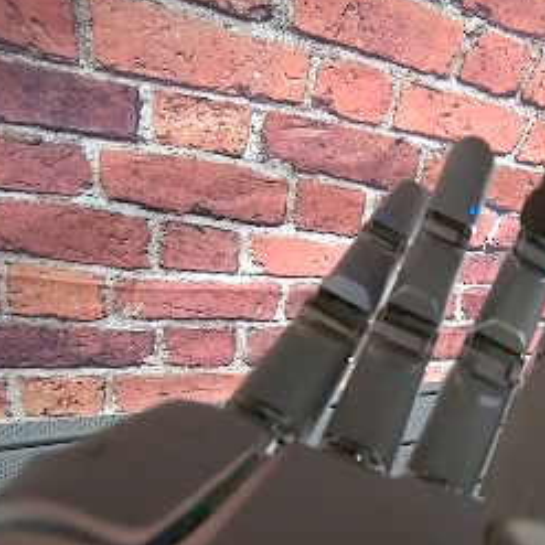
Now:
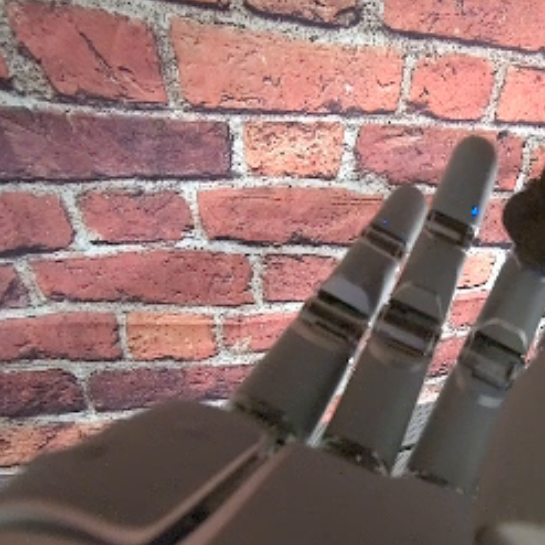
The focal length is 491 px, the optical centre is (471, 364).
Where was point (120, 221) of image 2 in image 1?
[13, 168]
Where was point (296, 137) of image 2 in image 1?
[204, 113]
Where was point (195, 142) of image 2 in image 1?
[102, 101]
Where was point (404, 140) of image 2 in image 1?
[309, 131]
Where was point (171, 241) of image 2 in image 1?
[66, 196]
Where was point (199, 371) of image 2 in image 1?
[84, 333]
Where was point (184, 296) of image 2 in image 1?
[75, 253]
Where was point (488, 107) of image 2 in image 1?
[386, 114]
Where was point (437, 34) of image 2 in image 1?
[341, 42]
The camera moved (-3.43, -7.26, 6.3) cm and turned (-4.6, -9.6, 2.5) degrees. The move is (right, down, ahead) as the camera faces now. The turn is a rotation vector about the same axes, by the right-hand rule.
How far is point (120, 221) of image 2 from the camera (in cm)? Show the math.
Same point in image 1: (13, 168)
Lens distortion: small, but non-square pixels can throw off triangulation
Estimated depth: about 45.7 cm
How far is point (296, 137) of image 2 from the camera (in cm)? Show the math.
Same point in image 1: (204, 113)
Lens distortion: small, but non-square pixels can throw off triangulation
Estimated depth: about 45.8 cm
